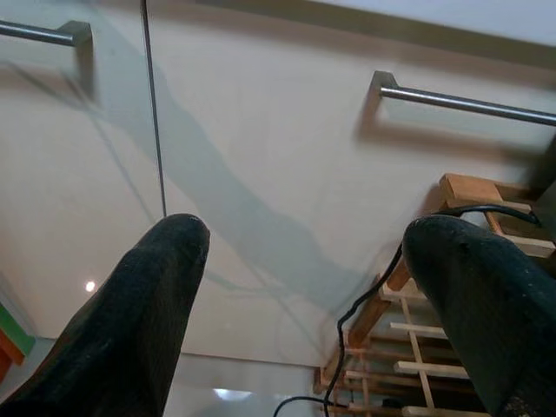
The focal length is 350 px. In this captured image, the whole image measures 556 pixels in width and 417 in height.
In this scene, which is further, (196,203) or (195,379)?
(195,379)

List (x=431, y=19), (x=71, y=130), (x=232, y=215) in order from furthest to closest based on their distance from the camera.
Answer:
(x=232, y=215), (x=71, y=130), (x=431, y=19)

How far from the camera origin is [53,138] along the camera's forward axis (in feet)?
1.157

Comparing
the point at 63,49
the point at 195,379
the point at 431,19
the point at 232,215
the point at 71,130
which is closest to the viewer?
the point at 431,19

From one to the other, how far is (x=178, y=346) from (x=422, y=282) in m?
0.066

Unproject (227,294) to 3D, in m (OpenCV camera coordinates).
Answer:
(-0.078, 0.138, 0.546)

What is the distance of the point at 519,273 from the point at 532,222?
12.41 inches

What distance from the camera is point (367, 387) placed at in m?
0.554

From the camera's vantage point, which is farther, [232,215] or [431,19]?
[232,215]

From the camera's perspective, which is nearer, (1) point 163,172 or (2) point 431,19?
(2) point 431,19

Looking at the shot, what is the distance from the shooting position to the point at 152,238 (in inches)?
3.22

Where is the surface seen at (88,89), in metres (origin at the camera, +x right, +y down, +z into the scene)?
(-0.169, -0.103, 0.313)

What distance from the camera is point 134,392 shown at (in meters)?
0.060

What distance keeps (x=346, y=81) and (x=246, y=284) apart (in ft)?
1.101

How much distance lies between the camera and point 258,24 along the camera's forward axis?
264mm

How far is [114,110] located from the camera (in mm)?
326

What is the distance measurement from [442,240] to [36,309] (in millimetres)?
753

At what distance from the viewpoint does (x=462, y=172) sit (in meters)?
0.345

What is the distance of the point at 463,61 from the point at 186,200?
0.299m

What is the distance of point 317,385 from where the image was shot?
2.527 feet

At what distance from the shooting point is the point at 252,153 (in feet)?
1.148

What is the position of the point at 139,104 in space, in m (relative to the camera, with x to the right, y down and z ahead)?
(-0.126, -0.092, 0.320)

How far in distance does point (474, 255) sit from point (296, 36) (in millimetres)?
240
